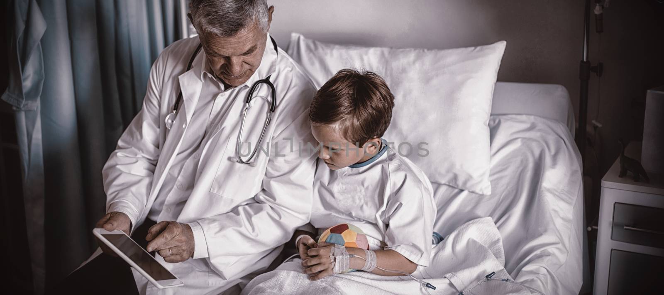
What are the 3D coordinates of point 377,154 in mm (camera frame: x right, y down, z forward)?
(140, 22, 1486)

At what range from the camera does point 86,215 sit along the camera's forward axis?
2424mm

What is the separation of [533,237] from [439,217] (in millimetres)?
309

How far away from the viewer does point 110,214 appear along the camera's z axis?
1.52 metres

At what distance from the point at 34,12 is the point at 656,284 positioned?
2.52 metres

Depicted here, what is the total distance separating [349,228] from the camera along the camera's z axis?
1.41 m

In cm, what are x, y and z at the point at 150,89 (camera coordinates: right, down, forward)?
(-65, -21, 173)

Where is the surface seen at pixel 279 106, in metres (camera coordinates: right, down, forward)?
(-0.17, -0.13, 1.55)

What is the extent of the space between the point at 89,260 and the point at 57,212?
74 cm

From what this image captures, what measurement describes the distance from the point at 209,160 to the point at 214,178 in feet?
0.19

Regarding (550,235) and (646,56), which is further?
(646,56)

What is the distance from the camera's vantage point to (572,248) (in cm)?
158

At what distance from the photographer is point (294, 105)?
1.55 metres

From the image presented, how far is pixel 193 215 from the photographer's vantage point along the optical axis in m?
1.53

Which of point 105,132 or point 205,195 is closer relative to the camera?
point 205,195

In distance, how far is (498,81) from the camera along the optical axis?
2.14 m

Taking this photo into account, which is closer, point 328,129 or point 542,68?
point 328,129

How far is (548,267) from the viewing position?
4.72 feet

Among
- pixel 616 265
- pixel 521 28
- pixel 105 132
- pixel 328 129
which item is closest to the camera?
pixel 328 129

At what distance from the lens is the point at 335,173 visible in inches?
59.9

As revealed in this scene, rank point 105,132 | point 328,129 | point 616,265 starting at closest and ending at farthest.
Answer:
1. point 328,129
2. point 616,265
3. point 105,132

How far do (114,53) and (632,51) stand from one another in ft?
7.46

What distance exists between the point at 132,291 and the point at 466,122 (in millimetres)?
1216
